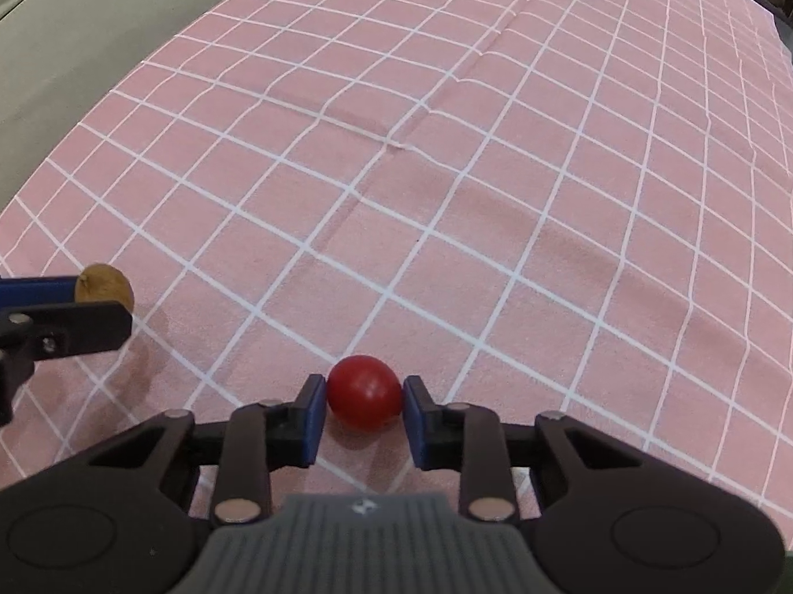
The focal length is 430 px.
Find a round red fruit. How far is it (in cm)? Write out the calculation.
Position in the image: (364, 392)
Edges: (364, 355), (364, 432)
Apparent size = 432 − 355 = 77 px
Real size ≈ 2.7 cm
Distance from the camera = focal length × real size ÷ apparent size = 430 × 2.7 ÷ 77 = 15.1 cm
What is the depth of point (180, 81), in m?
0.27
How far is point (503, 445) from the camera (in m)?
0.08
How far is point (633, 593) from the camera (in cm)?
3.3
